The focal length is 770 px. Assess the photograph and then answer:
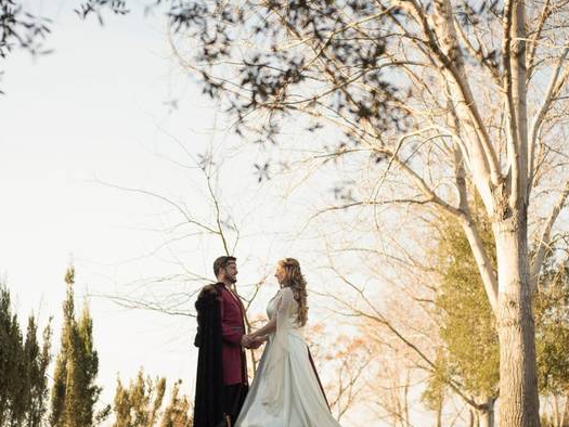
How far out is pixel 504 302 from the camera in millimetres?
13566

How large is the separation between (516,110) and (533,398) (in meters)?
4.96

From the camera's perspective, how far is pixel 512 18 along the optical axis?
1234 centimetres

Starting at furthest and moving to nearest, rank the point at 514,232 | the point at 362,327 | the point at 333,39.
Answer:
the point at 362,327, the point at 514,232, the point at 333,39

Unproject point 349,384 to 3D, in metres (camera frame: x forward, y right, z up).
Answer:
(34.17, 2.86, -7.58)

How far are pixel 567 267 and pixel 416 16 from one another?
1743 cm

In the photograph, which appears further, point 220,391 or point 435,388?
point 435,388

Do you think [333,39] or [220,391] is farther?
[220,391]

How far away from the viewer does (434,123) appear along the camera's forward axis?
14779mm

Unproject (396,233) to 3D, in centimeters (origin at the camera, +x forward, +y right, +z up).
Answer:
(2362, 338, -61)

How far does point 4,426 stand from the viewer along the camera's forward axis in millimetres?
14057

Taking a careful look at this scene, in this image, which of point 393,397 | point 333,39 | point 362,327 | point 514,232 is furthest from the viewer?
point 393,397

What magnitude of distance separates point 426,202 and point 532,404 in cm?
463

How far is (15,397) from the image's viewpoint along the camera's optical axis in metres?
14.1

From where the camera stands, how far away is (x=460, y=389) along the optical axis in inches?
1053

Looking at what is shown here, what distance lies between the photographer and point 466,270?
26.8 metres

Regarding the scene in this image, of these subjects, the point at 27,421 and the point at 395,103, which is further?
the point at 27,421

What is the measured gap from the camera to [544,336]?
2706cm

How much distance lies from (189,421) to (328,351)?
527 inches

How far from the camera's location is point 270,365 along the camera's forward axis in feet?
37.7

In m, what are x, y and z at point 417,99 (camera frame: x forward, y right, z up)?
(16.18, 2.75, 2.37)

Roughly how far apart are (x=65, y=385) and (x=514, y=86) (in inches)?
548

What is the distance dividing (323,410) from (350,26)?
6117 millimetres
